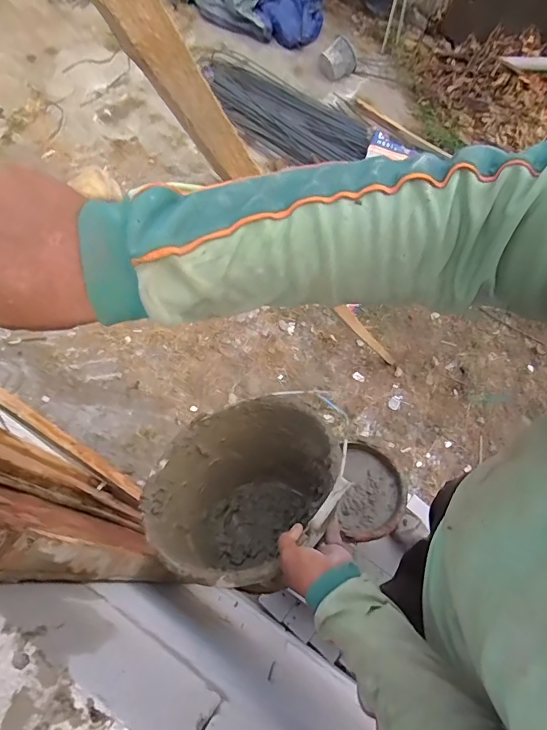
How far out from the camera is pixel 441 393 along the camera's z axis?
2460 millimetres

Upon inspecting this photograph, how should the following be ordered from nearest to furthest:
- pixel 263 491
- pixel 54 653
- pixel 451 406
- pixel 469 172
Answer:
pixel 469 172 → pixel 54 653 → pixel 263 491 → pixel 451 406

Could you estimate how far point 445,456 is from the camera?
2.301 m

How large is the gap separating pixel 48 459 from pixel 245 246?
106.0 centimetres

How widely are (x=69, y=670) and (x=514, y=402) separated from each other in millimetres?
2760

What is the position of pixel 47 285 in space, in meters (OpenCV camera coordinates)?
(-0.125, -0.045, 0.264)

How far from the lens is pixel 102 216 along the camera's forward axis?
0.259 meters

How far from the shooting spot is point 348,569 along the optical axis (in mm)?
496

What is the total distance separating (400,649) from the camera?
0.416 metres

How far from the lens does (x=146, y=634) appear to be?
0.477 metres

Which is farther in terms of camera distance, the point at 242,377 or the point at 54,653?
the point at 242,377

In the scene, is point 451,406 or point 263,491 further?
point 451,406

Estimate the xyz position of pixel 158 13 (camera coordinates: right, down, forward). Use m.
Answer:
(-0.080, -0.253, 0.330)

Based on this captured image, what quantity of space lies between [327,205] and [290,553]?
43.0cm

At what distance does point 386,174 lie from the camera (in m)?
0.258

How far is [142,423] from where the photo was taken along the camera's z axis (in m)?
2.417

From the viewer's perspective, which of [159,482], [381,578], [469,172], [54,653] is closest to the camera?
[469,172]

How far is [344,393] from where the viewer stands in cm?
243.5

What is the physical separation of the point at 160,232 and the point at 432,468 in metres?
2.293

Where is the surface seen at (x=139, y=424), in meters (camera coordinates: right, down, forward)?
(-0.697, 0.313, 2.430)

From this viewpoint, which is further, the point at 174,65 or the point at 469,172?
the point at 174,65

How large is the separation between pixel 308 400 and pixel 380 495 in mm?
1265

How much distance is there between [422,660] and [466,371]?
92.27 inches
